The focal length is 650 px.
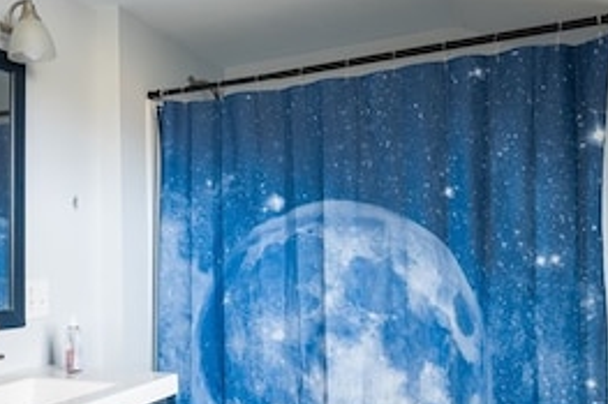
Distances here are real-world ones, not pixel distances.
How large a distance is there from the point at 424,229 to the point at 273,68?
127 cm

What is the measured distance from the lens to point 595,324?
201cm

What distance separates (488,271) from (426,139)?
0.45 m

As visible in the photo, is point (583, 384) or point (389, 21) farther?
point (389, 21)

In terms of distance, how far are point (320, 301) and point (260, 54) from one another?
4.17 ft

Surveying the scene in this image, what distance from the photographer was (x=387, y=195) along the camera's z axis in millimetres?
2225

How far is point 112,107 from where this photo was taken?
7.71ft

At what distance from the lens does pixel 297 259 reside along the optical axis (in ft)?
7.49

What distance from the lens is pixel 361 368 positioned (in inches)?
86.4

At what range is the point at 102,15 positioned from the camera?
7.80ft

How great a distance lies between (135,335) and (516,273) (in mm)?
1291

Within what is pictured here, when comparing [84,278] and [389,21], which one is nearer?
[84,278]

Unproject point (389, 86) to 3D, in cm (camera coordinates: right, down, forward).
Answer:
(25, -36, 226)

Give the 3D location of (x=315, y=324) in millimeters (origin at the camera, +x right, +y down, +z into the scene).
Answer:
(25, 423, 2253)

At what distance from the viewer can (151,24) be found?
2.57m

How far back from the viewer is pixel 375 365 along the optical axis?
7.17 ft

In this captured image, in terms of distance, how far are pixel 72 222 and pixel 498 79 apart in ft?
4.67

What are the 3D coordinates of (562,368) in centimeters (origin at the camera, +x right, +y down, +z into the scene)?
(70, 48, 201)

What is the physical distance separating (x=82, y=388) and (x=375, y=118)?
128 cm

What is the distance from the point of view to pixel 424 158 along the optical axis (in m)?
2.20

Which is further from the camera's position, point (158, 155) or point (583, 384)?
point (158, 155)
